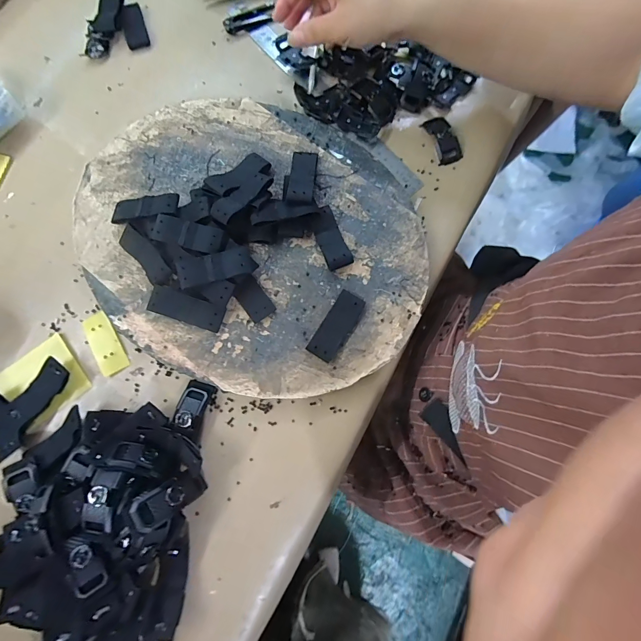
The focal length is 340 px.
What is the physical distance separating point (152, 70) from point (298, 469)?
0.473 m

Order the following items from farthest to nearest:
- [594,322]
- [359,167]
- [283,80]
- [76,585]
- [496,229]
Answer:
[496,229], [283,80], [359,167], [76,585], [594,322]

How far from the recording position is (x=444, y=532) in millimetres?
363

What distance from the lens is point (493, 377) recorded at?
25.1cm

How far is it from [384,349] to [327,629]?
0.692 m

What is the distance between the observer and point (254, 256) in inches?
13.03

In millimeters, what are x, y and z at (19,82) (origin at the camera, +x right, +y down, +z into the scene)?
(-349, -275, 391)

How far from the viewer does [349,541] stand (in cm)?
95.7

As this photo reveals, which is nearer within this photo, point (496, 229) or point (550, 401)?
point (550, 401)

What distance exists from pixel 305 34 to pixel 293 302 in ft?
0.878

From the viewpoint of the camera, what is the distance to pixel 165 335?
31.7cm

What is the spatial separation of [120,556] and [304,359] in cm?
21.5

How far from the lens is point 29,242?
0.355m

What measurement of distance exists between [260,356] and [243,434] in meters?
0.074

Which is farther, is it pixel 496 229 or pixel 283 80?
pixel 496 229

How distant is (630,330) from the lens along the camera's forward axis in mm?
177

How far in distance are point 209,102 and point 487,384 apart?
395 millimetres

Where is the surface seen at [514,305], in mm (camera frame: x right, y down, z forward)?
(150, -11, 260)

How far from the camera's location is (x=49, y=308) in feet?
1.115

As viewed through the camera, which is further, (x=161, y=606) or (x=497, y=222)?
(x=497, y=222)

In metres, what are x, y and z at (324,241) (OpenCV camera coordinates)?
(0.004, -0.076, 0.328)

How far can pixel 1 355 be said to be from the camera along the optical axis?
33.1 cm

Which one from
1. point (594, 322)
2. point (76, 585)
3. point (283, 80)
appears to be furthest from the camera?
point (283, 80)
